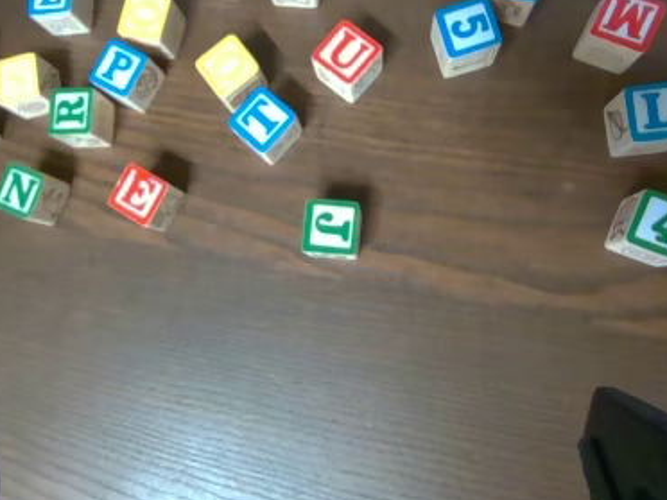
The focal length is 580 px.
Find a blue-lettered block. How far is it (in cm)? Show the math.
Pixel: (651, 117)
Edges: (645, 84), (654, 152)
Apparent size = √((654 − 645)² + (152 − 84)²) = 69 px
True size ≈ 3.5 cm
Depth = focal length × true size ÷ apparent size = 580 × 3.5 ÷ 69 = 29.4 cm
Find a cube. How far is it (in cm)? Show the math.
Pixel: (623, 27)
Edges: (592, 17), (650, 45)
Apparent size = √((650 − 592)² + (45 − 17)²) = 64 px
True size ≈ 3.3 cm
Depth = focal length × true size ÷ apparent size = 580 × 3.3 ÷ 64 = 29.9 cm
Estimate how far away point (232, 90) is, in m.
0.34
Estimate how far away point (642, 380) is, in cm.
31.1
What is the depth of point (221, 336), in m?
0.36
